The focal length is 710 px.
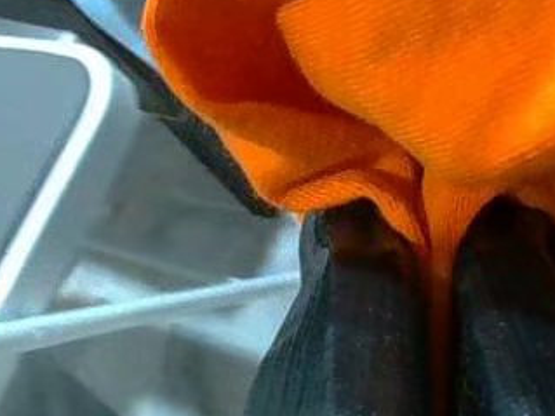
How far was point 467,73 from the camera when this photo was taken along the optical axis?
0.062 m

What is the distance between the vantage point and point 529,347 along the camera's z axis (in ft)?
0.195

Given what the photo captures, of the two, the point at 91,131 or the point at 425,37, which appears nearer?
the point at 425,37

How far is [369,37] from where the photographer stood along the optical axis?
64 mm

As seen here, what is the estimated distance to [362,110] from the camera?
0.229 ft

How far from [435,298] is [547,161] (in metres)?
0.020

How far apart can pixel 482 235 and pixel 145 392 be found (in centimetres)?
92.8

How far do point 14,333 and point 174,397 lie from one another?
0.453 meters

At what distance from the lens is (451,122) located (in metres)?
0.064

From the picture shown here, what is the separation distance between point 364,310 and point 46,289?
21.17 inches

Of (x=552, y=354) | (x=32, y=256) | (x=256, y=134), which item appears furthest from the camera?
(x=32, y=256)

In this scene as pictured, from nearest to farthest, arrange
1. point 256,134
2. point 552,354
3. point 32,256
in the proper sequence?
point 552,354 → point 256,134 → point 32,256

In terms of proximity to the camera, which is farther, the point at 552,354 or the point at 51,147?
the point at 51,147

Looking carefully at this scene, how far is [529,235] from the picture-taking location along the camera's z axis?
7.2 cm

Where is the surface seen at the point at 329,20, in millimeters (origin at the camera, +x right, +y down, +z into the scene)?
(5, -18, 66)

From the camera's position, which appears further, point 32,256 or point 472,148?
point 32,256

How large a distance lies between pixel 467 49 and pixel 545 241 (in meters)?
0.026

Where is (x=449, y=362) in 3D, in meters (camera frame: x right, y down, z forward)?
(0.017, 0.015, 0.070)

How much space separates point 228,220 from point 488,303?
949 millimetres

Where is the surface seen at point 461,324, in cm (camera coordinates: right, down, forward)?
(1.8, 1.1, 6.6)

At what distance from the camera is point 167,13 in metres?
0.070

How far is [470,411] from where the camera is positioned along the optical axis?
61mm

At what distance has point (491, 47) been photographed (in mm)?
61
